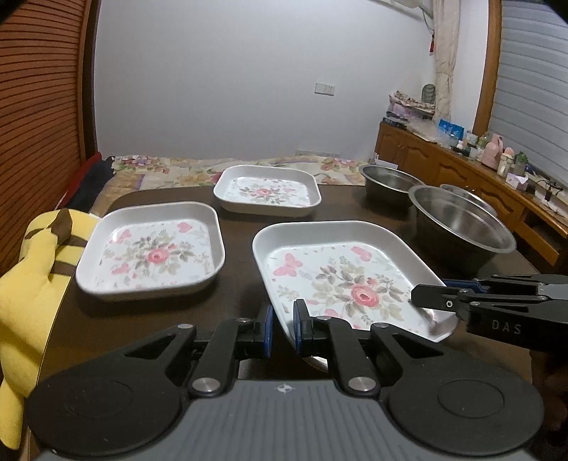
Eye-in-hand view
From the lens, point (235, 254) is about 27.2cm away.
From the lens, point (313, 227) is about 23.3cm away.
From the lens, point (155, 328) is about 18.1cm away.
From the lens, point (425, 56) is about 174.7cm away.
From the lens, point (231, 164) is about 128.7cm away.
From the lens, point (179, 238) is about 27.6cm away.
